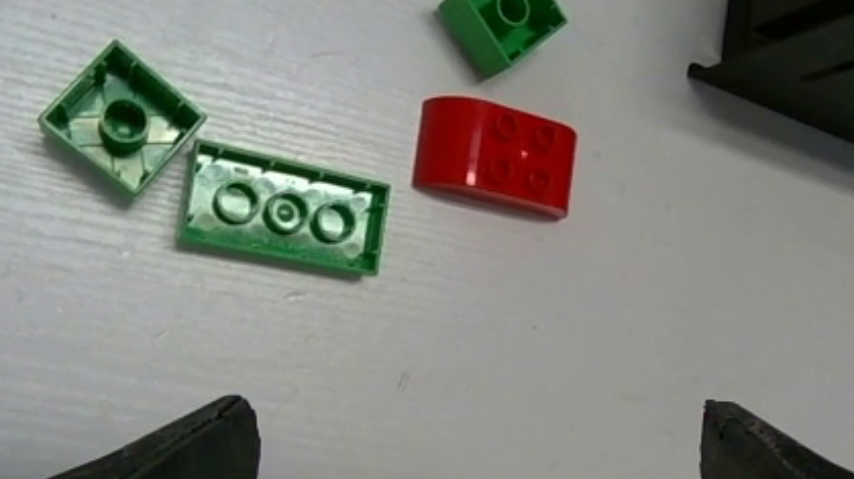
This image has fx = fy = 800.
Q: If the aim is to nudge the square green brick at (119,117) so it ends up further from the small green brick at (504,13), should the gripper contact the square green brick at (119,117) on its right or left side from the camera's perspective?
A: right
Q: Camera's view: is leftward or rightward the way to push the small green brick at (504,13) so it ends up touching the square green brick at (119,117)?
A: leftward
